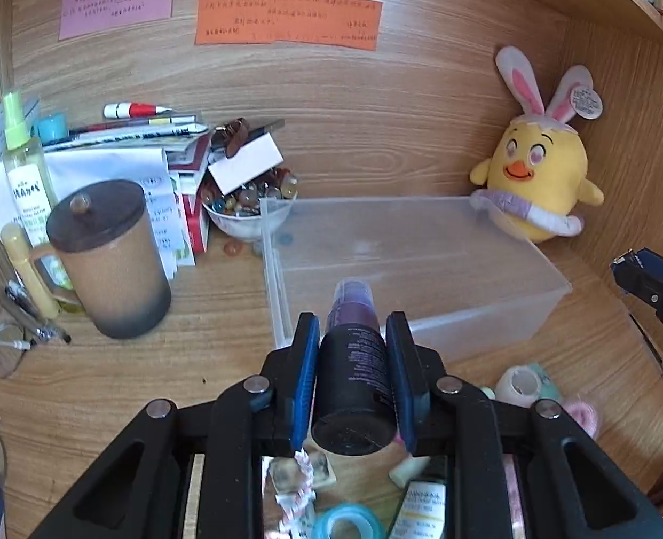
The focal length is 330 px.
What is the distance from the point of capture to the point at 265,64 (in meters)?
0.311

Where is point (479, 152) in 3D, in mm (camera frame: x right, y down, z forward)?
(233, -182, 455)

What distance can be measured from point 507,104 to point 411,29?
202 millimetres

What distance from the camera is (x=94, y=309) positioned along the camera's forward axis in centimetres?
21.8

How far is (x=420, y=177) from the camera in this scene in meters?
0.461

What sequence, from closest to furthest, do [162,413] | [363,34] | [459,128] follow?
[162,413], [363,34], [459,128]

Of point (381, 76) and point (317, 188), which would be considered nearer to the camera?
point (381, 76)

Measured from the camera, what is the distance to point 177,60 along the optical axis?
28.0cm

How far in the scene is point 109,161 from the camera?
8.27 inches

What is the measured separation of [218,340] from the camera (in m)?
0.268

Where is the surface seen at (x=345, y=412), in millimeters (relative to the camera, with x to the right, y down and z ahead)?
(3, 37, 79)

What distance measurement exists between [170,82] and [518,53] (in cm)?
44.9

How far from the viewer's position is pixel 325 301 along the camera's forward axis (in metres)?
0.312

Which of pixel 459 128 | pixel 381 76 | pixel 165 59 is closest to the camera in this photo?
pixel 165 59

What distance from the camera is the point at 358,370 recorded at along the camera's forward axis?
92 mm

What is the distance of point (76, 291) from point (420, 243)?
1.183 feet

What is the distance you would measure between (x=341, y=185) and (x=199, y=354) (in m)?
0.290

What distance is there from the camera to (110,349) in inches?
9.46

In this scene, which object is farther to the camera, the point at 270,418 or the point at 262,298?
the point at 262,298

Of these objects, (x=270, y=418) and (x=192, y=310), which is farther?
(x=192, y=310)

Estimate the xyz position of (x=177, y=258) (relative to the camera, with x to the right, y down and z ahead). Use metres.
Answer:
(-0.165, -0.009, 0.323)

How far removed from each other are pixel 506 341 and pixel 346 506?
208 millimetres

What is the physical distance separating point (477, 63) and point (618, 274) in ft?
1.146
